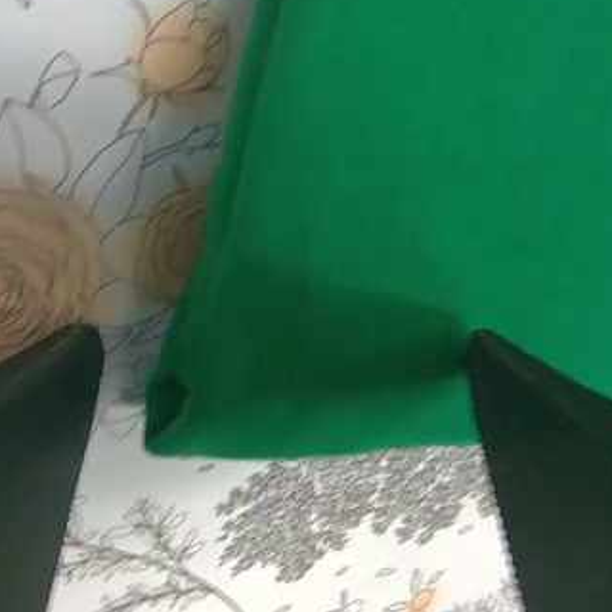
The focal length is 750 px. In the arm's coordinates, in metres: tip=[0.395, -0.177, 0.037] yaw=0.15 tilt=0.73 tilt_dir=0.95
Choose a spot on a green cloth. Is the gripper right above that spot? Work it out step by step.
Green cloth: at (580, 44)
Going straight down, the gripper lands at: (276, 344)
Gap right in the picture: about 0.069 m
Gap up in the picture: about 0.055 m
Picture right, in the arm's axes = (cos(yaw), sin(yaw)) = (cos(0.15), sin(0.15)) = (0.989, 0.149)
Picture up, in the arm's axes = (-sin(yaw), cos(yaw)) = (-0.149, 0.989)
Move = gap right * picture right + gap up * picture up = 0.069 * (0.989, 0.149) + 0.055 * (-0.149, 0.989) = (0.060, 0.065) m
New position = tip + move = (0.395, -0.177) + (0.060, 0.065) = (0.455, -0.112) m
Length of the move = sqrt(0.060^2 + 0.065^2) = 0.088 m
Lined up (within 0.02 m)? 0.088 >= 0.02, so no
